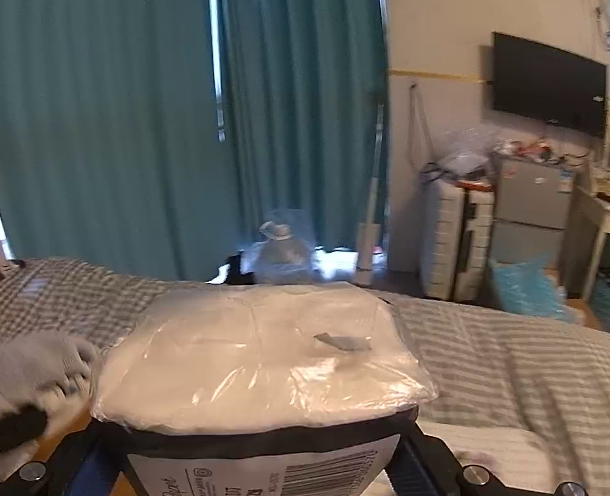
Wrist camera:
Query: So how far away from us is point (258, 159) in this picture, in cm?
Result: It's roughly 221.4 cm from the lens.
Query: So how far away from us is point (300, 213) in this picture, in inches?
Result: Its depth is about 87.9 in.
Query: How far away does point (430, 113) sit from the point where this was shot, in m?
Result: Its depth is about 1.861 m.
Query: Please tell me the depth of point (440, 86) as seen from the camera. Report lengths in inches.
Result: Around 70.3 in.
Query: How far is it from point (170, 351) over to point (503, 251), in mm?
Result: About 1833 mm, straight-line.
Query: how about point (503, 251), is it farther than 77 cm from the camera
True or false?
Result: true
